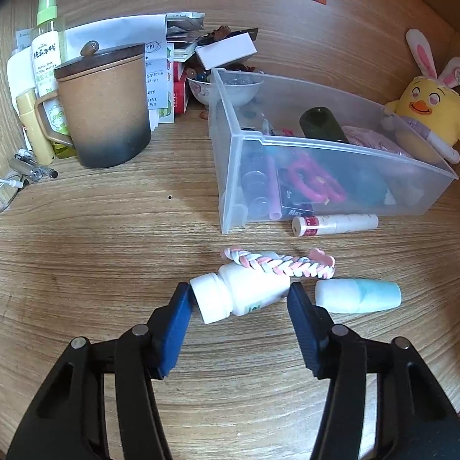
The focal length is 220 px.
### If a finger tracing straight across the picture must touch the white bottle @ column 240, row 291 before the brown mug, does it start from the right or left?
right

### If this image were projected onto a see-through screen, is the brown mug on the left or right for viewers behind the screen?
right

### If the picture were mirrored top-to-bottom, would the brown mug then sit nearer the top edge than the white bottle @ column 240, row 291?
no

### In top-left-origin pixel coordinates, is the y of the brown mug minus the y of the white bottle @ column 240, row 291 negative or positive?
negative

